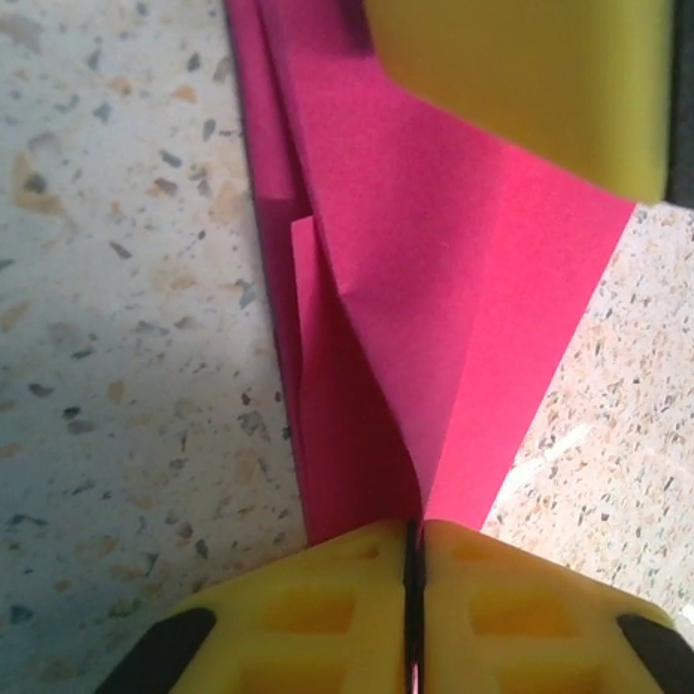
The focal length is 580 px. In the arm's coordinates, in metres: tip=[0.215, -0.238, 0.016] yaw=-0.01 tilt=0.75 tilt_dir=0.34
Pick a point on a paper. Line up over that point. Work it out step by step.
Paper: pixel (435, 257)
Going straight down, the gripper lands at: (384, 527)
Offset right in the picture ≈ 0.006 m
Offset up in the picture ≈ 0.046 m
Picture right, in the arm's axes = (cos(yaw), sin(yaw)) = (cos(-0.01), sin(-0.01)) = (1.000, -0.010)
Picture up, in the arm's axes = (-sin(yaw), cos(yaw)) = (0.010, 1.000)
Move = offset right × picture right + offset up × picture up = 0.006 × (1.000, -0.010) + 0.046 × (0.010, 1.000) = (0.006, 0.046) m
Target = tip + move = (0.215, -0.238) + (0.006, 0.046) = (0.221, -0.192) m
Distance to move = √(0.006² + 0.046²) = 0.046 m
Lined up to begin with (within 0.02 m)? 0.046 ≥ 0.02, so no
